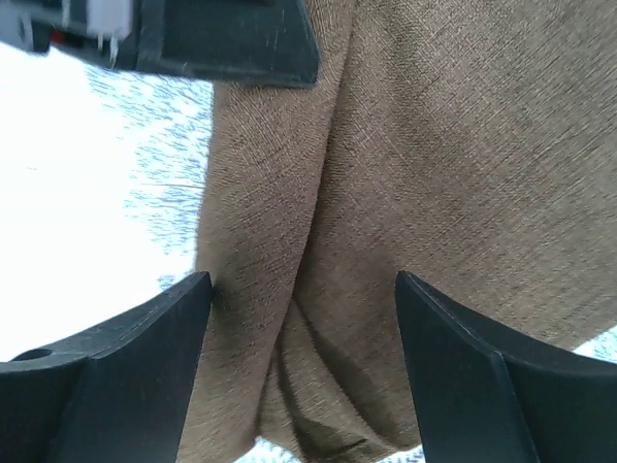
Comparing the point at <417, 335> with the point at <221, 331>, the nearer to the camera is the point at <417, 335>.
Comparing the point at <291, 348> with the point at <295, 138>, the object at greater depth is the point at <291, 348>.
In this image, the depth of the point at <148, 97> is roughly 7.3 inches.
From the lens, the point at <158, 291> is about 7.7 inches away.
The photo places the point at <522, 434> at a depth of 2.5 inches.
